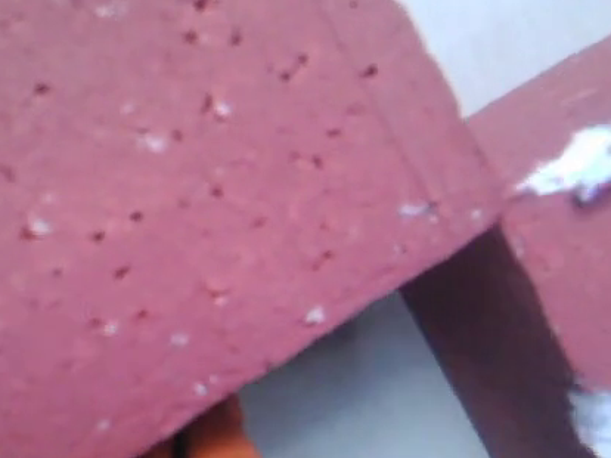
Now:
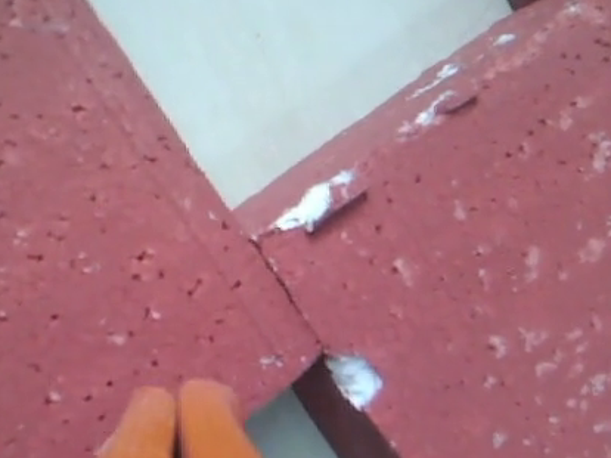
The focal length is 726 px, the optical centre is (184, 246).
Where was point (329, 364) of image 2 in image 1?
[574, 397]
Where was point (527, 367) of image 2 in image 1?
out of view
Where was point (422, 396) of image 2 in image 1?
out of view
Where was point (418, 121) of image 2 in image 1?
out of view
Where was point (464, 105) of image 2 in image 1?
out of view
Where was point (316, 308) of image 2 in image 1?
[574, 317]
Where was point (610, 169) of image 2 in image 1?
out of view
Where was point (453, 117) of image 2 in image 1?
out of view
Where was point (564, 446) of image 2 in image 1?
out of view
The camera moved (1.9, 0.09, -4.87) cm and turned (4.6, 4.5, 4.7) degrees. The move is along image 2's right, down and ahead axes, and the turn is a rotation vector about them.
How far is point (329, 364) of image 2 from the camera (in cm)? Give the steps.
In image 1: (574, 397)
Lens distortion: small
Without the rotation = (574, 397) rotated by (-4.6, -4.5, -4.7) degrees = (523, 422)
Disparity in x = 523 - 329 = 194 px
Pixels from centre = 523 - 184 = 339 px
Depth = (focal length * move right - pixels from centre * move ahead) / disparity = (726 * 1.9 - 339 * (-4.87)) / 194 = (1379.4 - (-1650.93)) / 194 = 3030.33 / 194 = 15.6 cm
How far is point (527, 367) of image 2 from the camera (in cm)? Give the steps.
In image 1: out of view, so can't triangulate
Depth ≈ 16.7 cm
